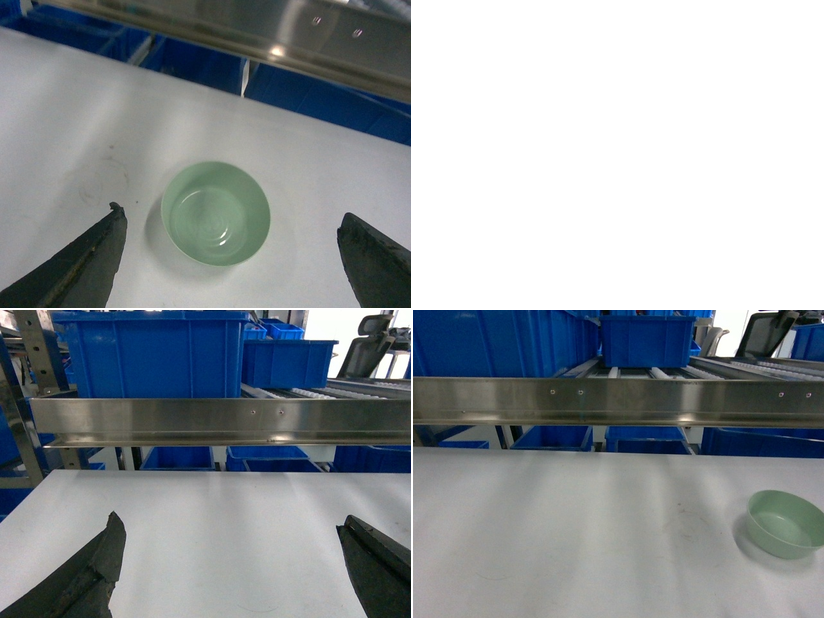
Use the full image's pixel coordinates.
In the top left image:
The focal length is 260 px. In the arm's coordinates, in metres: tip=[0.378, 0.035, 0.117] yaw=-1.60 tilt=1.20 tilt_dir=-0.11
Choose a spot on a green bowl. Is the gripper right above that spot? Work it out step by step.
Green bowl: at (215, 212)
Where the gripper would land: (184, 302)
Gap right in the picture ≈ 0.030 m
Gap up in the picture ≈ 0.099 m
Picture right, in the arm's axes = (cos(yaw), sin(yaw)) = (cos(-1.60), sin(-1.60)) = (-0.029, -1.000)
Picture up, in the arm's axes = (-sin(yaw), cos(yaw)) = (1.000, -0.029)
Move = gap right * picture right + gap up * picture up = 0.030 * (-0.029, -1.000) + 0.099 * (1.000, -0.029) = (0.098, -0.033) m
New position = tip + move = (0.378, 0.035) + (0.098, -0.033) = (0.476, 0.002) m
Distance to move = sqrt(0.098^2 + (-0.033)^2) = 0.103 m
Lined up (within 0.02 m)? 0.103 >= 0.02, so no
